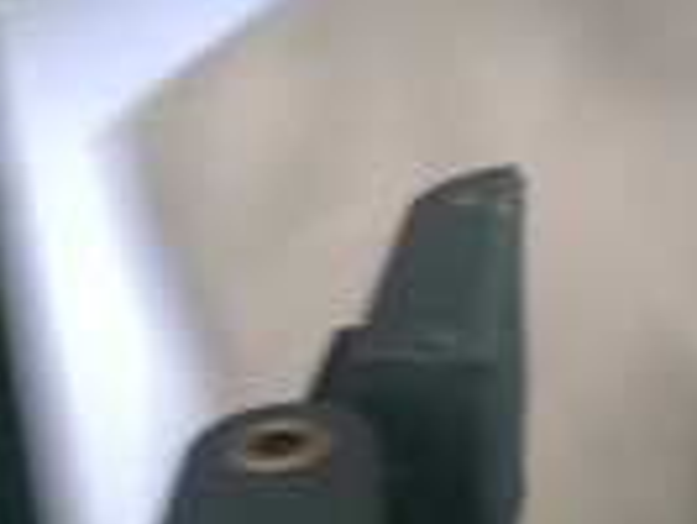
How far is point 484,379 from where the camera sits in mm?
80

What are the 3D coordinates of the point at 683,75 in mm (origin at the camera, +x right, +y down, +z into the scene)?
(55, -31, 183)

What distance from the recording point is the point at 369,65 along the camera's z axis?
203 mm

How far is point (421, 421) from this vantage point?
0.263ft

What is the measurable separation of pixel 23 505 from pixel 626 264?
3.92 inches

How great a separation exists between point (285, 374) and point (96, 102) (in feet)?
0.230

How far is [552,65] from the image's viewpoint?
0.192m

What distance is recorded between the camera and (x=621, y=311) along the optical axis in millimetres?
164

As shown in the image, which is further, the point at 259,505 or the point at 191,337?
the point at 191,337

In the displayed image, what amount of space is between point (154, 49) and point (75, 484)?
0.273 ft

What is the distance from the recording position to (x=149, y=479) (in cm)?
17.2

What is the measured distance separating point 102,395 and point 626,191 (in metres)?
0.085

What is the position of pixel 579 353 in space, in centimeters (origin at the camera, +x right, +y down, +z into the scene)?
(3.3, 1.3, 16.2)

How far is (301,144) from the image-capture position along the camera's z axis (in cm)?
19.8

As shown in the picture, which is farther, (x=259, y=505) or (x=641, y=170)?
(x=641, y=170)

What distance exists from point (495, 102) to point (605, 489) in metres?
0.071

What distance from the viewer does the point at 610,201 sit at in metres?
0.174

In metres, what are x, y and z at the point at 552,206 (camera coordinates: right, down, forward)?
(0.032, -0.009, 0.177)

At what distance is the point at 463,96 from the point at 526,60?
0.013m

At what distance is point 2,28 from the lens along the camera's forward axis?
23.4 centimetres

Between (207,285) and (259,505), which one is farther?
(207,285)
